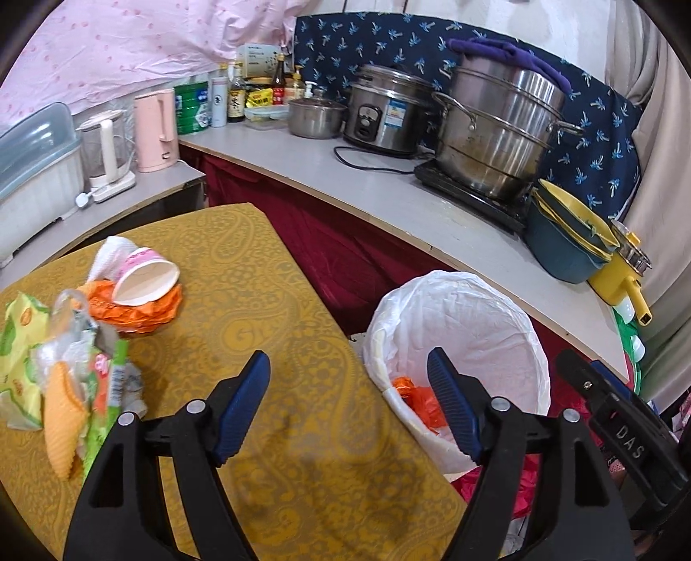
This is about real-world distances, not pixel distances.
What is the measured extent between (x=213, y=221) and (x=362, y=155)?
450mm

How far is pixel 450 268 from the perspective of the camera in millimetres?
403

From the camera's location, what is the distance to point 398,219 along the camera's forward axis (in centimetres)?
43.7

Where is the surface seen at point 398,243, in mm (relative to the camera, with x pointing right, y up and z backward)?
(92, 64, -457)

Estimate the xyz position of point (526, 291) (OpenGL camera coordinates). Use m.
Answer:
(0.299, -0.019, -0.366)

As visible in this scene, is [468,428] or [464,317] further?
[464,317]

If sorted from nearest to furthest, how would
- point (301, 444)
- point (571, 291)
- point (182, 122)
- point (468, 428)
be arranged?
point (468, 428), point (301, 444), point (571, 291), point (182, 122)

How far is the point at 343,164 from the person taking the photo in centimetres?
59.1

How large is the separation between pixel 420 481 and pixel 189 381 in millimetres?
236

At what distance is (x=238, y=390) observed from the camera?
0.084 m

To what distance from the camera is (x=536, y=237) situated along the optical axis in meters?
0.447

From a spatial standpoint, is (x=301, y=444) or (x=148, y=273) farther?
(x=148, y=273)

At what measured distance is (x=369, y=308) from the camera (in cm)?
72.3

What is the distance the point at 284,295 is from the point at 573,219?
500 millimetres

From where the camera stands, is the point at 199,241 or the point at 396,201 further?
the point at 396,201

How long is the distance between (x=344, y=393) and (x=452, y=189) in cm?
47.6

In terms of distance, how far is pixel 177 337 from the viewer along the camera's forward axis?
24.4 cm

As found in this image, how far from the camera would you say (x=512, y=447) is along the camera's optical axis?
5.2 centimetres

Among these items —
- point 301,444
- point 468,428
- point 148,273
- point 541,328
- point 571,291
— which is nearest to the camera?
point 468,428

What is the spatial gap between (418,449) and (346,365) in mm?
113

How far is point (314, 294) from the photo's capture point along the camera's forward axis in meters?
0.333

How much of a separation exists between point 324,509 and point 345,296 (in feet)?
1.979

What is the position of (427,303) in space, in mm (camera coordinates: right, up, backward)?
(120, -34, -378)
